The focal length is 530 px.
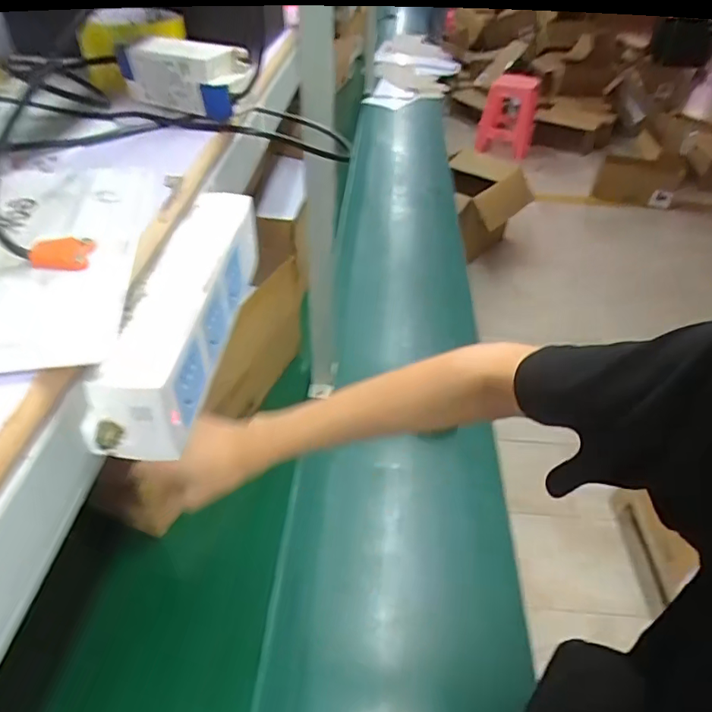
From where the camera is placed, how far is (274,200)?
1.201 meters

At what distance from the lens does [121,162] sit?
0.363 metres

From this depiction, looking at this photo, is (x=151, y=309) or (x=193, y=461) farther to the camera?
(x=193, y=461)

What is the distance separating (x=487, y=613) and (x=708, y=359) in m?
0.594

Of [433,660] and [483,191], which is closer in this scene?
[433,660]

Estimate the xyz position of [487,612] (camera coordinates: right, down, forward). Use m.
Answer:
(0.183, 0.357, 0.737)

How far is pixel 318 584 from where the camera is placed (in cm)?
74.2

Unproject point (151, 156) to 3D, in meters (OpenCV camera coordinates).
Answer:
(-0.146, -0.142, 0.378)

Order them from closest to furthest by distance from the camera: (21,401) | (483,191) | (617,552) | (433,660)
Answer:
(21,401), (433,660), (617,552), (483,191)

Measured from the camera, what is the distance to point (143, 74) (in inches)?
15.27

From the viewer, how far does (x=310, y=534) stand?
79.1cm

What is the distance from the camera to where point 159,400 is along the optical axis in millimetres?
215

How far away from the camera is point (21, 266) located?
21.9 cm

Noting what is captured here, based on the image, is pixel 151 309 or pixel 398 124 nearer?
pixel 151 309

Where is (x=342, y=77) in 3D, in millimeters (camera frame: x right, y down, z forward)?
(-55, -1162, 2210)

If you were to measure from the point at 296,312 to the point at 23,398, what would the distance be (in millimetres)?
765

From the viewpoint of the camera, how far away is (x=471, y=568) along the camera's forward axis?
2.556 ft

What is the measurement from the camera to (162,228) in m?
0.277

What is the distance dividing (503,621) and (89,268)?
0.716 metres

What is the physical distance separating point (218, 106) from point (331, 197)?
103.2 centimetres

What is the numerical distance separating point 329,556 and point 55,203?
64.3 centimetres

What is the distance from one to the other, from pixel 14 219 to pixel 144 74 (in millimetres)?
197

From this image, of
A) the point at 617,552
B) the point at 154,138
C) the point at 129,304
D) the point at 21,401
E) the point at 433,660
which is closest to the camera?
the point at 21,401
